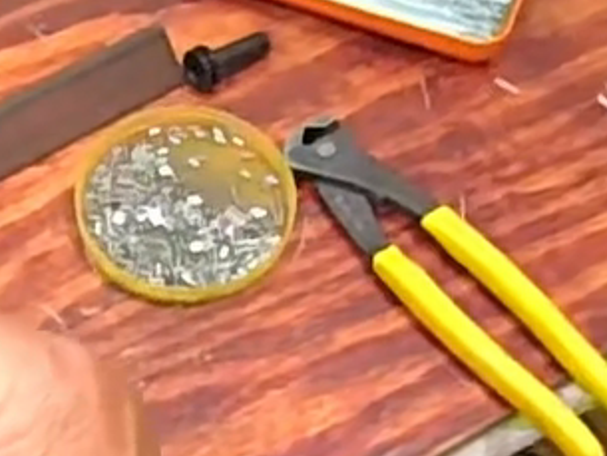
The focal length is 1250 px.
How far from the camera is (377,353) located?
0.464 meters

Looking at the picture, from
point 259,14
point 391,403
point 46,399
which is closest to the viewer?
point 46,399

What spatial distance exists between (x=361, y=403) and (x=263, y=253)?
68 millimetres

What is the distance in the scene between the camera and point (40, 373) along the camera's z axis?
24.4 centimetres

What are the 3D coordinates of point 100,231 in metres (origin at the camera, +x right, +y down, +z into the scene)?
(-0.077, 0.002, 0.471)

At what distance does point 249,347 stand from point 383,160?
0.104 metres

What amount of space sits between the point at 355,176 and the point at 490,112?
75 millimetres

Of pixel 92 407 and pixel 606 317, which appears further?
pixel 606 317

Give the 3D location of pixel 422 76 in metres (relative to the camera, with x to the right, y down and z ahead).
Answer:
(0.050, -0.064, 0.537)

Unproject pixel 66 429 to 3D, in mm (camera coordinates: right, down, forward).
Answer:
(-46, 40, 243)

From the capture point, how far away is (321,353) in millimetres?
461

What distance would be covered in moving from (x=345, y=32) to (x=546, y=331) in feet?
0.534

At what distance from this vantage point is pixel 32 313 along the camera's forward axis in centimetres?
45.6

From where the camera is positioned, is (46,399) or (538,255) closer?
(46,399)

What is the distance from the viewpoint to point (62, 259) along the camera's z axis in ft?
1.541

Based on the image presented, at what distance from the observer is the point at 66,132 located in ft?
1.633

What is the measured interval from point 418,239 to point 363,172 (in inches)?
1.34

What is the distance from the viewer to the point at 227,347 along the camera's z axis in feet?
1.497

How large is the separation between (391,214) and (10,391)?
26.7 centimetres

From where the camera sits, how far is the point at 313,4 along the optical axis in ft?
1.813

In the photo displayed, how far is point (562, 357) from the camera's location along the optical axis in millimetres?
464

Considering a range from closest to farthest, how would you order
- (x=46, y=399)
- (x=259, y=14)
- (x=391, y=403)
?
(x=46, y=399) → (x=391, y=403) → (x=259, y=14)
